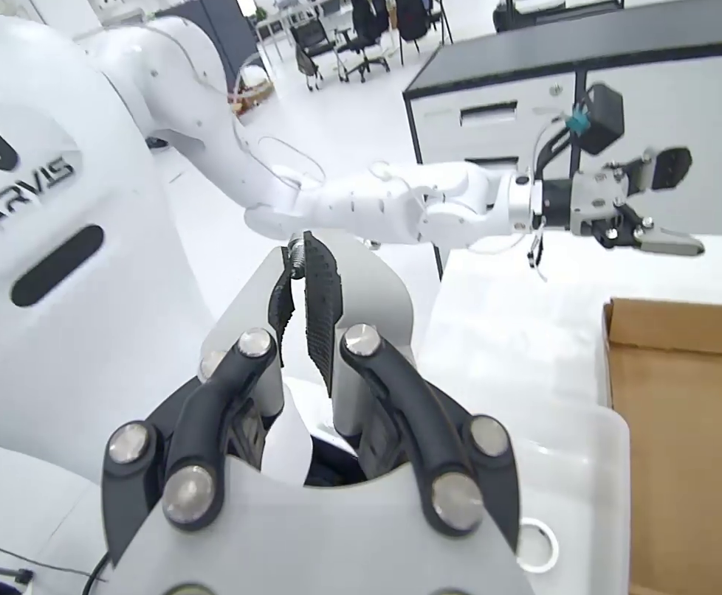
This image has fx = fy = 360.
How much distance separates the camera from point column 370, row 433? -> About 9.1 cm.
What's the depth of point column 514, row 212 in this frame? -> About 40.2 cm.
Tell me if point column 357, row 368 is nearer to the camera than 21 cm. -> Yes.
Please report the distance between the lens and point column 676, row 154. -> About 36.2 cm.
